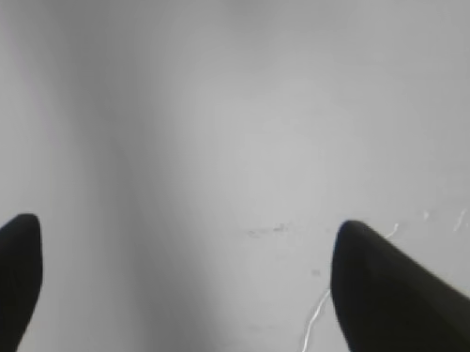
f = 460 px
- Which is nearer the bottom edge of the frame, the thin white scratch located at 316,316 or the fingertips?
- The thin white scratch located at 316,316 is nearer the bottom of the frame than the fingertips.
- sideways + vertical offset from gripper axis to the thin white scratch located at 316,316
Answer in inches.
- The gripper should go 2.8 in to the right and 4.8 in down.
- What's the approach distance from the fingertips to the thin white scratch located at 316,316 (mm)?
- That'd be 99 mm.
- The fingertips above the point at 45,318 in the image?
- Yes.
